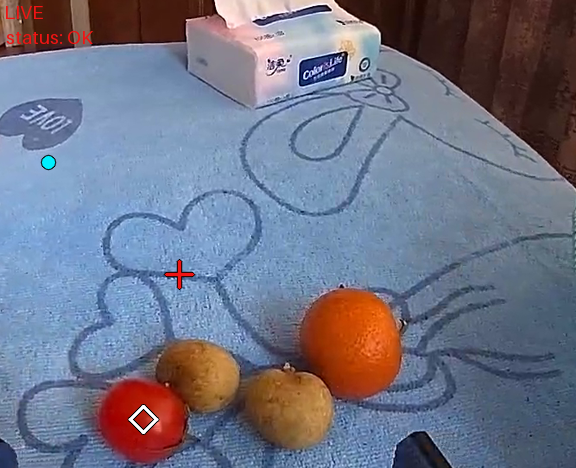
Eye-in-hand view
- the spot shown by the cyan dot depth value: 286 mm
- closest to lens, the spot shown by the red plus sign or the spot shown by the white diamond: The spot shown by the white diamond
